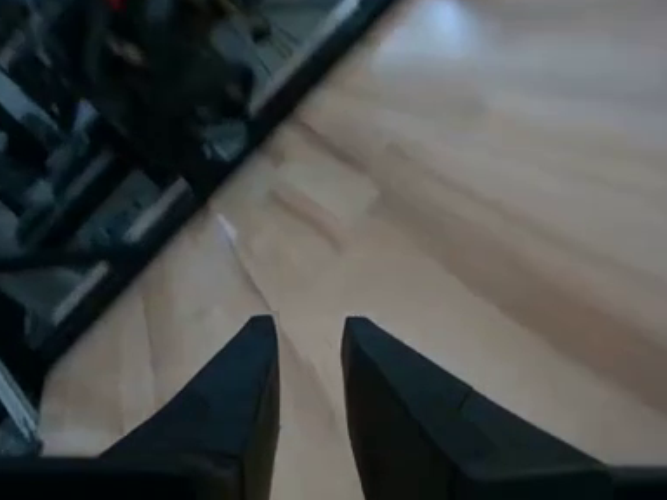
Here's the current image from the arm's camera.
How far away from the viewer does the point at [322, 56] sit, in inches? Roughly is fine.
Its depth is about 30in.
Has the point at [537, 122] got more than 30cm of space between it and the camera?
Yes
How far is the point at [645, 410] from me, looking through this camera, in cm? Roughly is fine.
24cm.
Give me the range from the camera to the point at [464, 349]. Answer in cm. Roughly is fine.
Roughly 32cm.
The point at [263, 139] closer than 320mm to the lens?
No
